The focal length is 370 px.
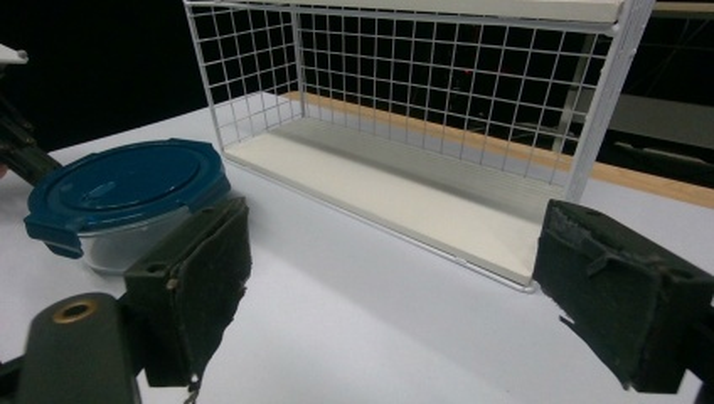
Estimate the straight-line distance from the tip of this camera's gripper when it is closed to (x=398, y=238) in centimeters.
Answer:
23.2

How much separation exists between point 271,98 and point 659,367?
27.34 inches

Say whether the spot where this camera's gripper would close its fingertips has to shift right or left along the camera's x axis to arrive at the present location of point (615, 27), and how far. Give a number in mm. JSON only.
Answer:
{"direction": "right", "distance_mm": 122}

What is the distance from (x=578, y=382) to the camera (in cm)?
22.1

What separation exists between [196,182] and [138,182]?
0.047 m

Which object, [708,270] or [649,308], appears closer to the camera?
[649,308]

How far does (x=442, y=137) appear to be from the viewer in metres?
0.474

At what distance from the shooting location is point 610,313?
0.069 m

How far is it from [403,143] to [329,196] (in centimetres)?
15.2

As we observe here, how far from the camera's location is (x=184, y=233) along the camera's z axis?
7.9 cm

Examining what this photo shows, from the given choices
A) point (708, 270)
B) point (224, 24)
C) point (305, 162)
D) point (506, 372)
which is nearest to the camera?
point (506, 372)

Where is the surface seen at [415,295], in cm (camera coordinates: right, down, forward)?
(4.6, 7.2, 28.3)

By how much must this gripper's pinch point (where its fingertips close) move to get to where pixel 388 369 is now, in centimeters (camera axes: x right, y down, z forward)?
(1.2, 9.8, 12.0)

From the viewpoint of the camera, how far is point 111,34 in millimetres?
734

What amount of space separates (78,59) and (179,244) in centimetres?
87.9

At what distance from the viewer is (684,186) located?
0.420 metres

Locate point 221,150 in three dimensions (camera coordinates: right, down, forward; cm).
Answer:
(-17.8, -6.9, 48.5)

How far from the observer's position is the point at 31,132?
37.0cm

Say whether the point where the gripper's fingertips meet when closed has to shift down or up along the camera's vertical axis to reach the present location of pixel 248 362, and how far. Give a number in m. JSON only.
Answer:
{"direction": "down", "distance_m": 0.096}

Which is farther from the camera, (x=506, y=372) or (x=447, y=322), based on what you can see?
(x=447, y=322)

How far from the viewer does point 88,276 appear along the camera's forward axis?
1.004 ft

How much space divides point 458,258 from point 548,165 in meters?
0.217

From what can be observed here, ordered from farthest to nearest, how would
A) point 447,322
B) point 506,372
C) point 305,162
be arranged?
point 305,162 → point 447,322 → point 506,372

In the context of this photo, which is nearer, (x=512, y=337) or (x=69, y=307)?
(x=69, y=307)

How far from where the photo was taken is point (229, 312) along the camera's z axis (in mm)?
86

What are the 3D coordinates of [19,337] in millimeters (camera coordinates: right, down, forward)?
(-237, 95, 257)

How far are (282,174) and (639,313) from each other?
1.272ft
